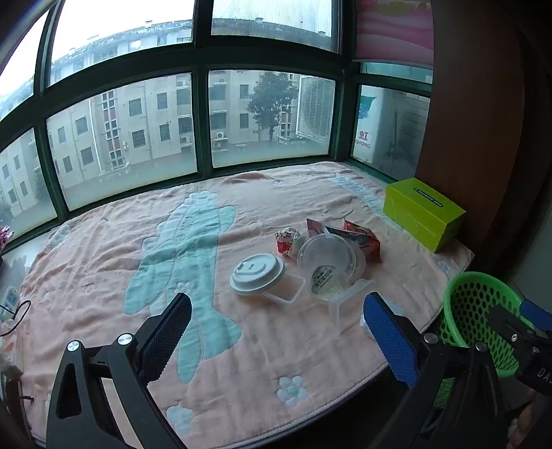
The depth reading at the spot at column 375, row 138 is 993 mm.
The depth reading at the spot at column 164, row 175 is 686 mm.
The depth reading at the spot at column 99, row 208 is 551 mm.
